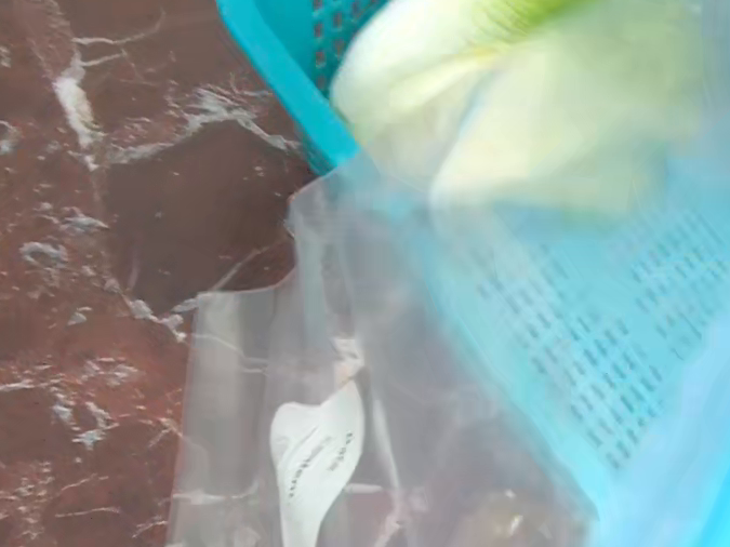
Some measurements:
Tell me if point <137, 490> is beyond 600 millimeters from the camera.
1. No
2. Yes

1.

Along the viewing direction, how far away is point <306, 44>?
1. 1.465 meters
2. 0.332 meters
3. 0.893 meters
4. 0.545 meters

2.

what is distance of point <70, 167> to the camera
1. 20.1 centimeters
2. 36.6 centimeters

2.

